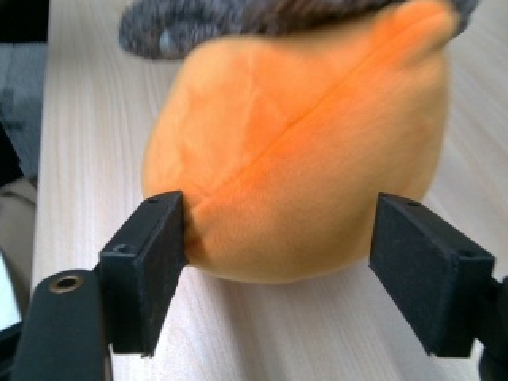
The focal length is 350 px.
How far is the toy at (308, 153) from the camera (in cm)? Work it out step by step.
Real span ≈ 7.4 cm
Endpoints: (285, 39), (332, 271)
Span in pixels = sqrt((332 - 285)^2 + (271 - 39)^2) = 237 px
Distance = focal length * real span / span in pixels = 350 * 7.4 / 237 = 10.9 cm
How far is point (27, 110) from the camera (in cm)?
122.6
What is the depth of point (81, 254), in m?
0.19
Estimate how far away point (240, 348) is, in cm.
16.0
